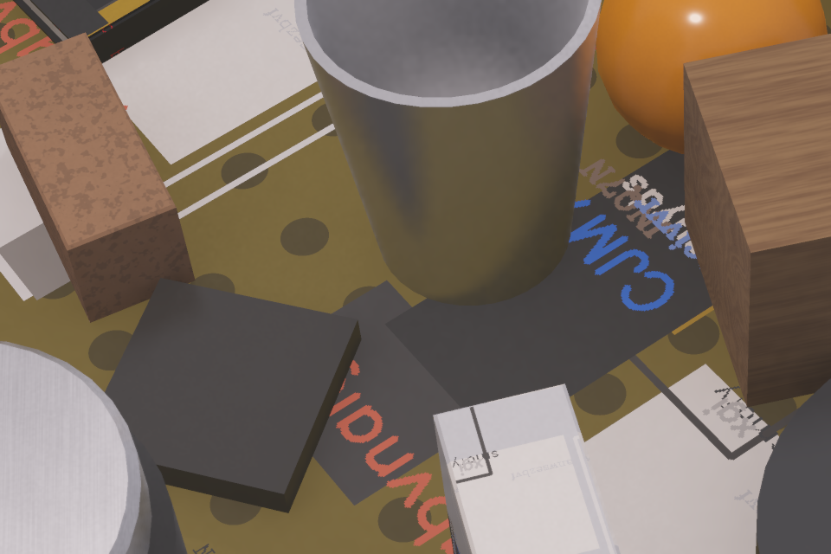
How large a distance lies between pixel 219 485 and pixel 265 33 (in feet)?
0.53

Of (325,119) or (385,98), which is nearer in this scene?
(385,98)

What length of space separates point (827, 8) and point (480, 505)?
250 millimetres

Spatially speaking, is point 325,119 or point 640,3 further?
point 325,119

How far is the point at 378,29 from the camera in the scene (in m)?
0.64

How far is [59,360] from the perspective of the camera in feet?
1.53

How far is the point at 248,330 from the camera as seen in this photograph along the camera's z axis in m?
0.65

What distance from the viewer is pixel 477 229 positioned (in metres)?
0.62

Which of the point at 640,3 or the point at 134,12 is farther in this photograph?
the point at 134,12

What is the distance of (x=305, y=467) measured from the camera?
24.64 inches

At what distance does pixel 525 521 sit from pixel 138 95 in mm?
245

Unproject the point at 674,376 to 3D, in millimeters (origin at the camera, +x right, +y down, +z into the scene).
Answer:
(66, 25, 635)

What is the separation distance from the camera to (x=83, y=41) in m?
0.68

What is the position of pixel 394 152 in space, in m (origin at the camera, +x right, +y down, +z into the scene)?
(-0.005, -0.030, 0.599)

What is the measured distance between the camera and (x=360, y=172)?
2.043 feet

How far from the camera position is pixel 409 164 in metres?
0.60

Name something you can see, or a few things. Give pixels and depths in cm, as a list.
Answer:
- tile (232, 389): 63.4 cm

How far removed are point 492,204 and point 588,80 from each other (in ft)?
0.13
